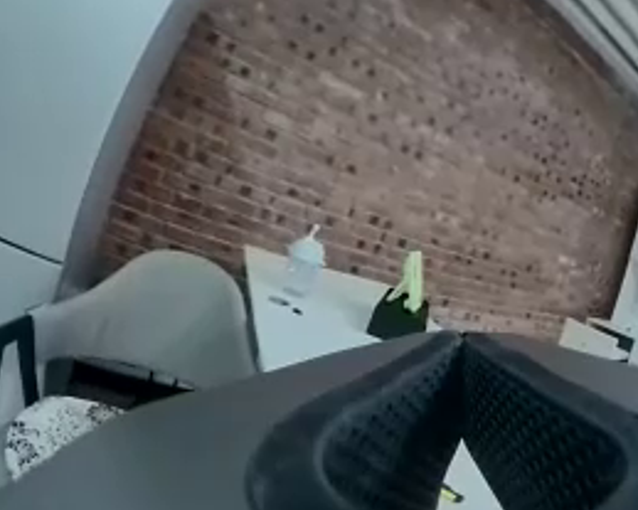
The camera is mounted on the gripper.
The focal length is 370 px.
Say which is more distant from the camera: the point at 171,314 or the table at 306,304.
Farther: the table at 306,304
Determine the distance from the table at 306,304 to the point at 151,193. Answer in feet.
They're about 2.5 ft apart.
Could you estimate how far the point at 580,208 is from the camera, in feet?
Depth: 6.8 ft.
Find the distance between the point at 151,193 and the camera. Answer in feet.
I'd say 4.6 ft.
